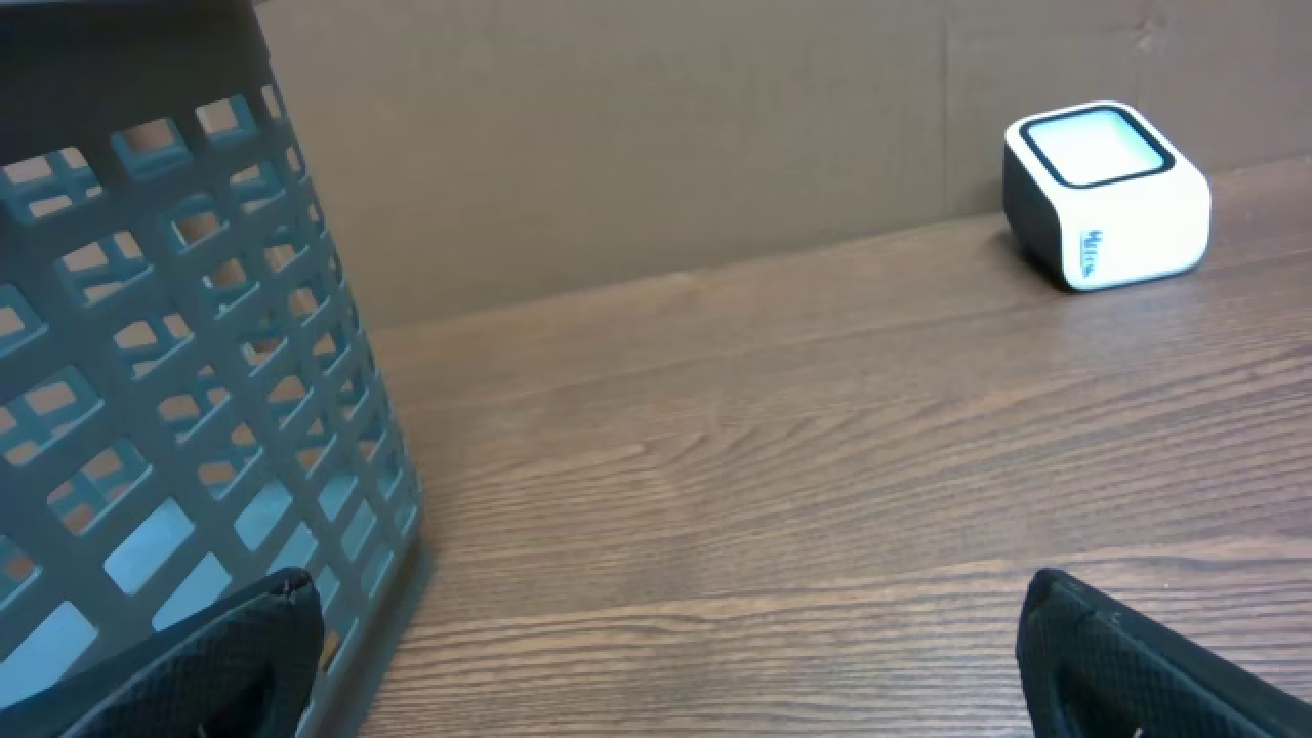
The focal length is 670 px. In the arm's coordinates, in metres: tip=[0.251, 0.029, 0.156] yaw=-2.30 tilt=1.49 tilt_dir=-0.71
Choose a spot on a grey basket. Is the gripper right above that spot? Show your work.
Grey basket: at (171, 165)
Where the gripper would land: below the image
Error right in the image ≈ -0.145 m
Error up in the image ≈ 0.148 m
Image right, in the arm's axes = (cos(yaw), sin(yaw)) = (cos(-2.30), sin(-2.30)) = (-0.666, -0.746)
Image up, in the arm's axes = (-sin(yaw), cos(yaw)) = (0.746, -0.666)
Move = error right × image right + error up × image up = -0.145 × (-0.666, -0.746) + 0.148 × (0.746, -0.666) = (0.207, 0.010) m
Target = tip + move = (0.251, 0.029) + (0.207, 0.010) = (0.458, 0.039) m
Distance to move = √(0.207² + 0.010²) = 0.207 m
Lined up (within 0.02 m)? 0.207 ≥ 0.02, so no
